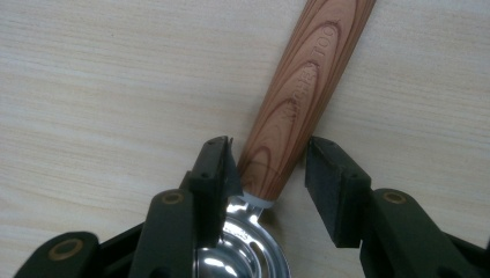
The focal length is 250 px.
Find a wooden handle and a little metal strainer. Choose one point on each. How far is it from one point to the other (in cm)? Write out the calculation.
Wooden handle: at (303, 87), depth ≈ 9.7 cm
Little metal strainer: at (243, 256), depth ≈ 9.2 cm
Gap in the image plane ≈ 6.7 cm
Depth gap = 9.7 - 9.2 = 0.5 cm
Total distance = sqrt(gap in the image plane^2 + depth gap^2) = sqrt(6.7^2 + 0.5^2) = 6.7 cm
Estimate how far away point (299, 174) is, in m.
0.12
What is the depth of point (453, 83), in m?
0.10
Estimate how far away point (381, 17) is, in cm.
10.0
